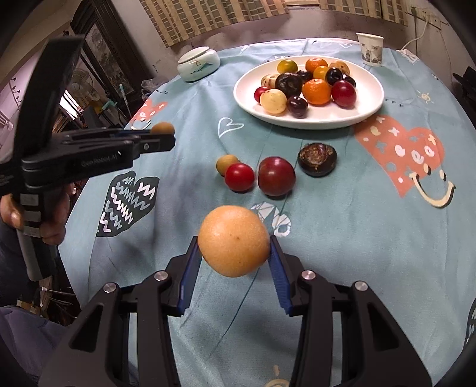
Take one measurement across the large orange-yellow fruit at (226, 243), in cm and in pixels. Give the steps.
Actual size ≈ 4.0 cm
Endpoints: (205, 259), (260, 221)
Size in the image = √((260 - 205)² + (259 - 221)²) = 67 px
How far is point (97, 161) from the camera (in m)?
0.086
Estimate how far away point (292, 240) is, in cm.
16.0
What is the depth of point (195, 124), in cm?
31.4
